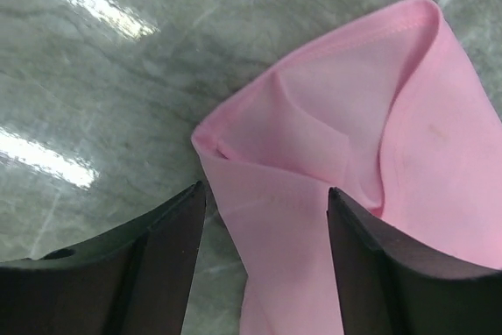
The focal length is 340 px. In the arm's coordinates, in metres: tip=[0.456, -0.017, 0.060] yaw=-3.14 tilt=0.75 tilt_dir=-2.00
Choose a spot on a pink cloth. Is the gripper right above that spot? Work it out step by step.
Pink cloth: at (377, 111)
Spot straight below the gripper: (244, 173)
Error right in the image ≈ 0.086 m
Error up in the image ≈ 0.030 m
Image right, in the arm's axes = (cos(yaw), sin(yaw)) = (cos(-3.14), sin(-3.14)) = (-1.000, -0.002)
Image up, in the arm's axes = (-sin(yaw), cos(yaw)) = (0.002, -1.000)
Move = error right × image right + error up × image up = 0.086 × (-1.000, -0.002) + 0.030 × (0.002, -1.000) = (-0.086, -0.030) m
New position = tip + move = (0.456, -0.017) + (-0.086, -0.030) = (0.370, -0.047) m
Distance to move = √((-0.086)² + (-0.030)²) = 0.091 m
Lined up (within 0.02 m)? 0.091 ≥ 0.02, so no
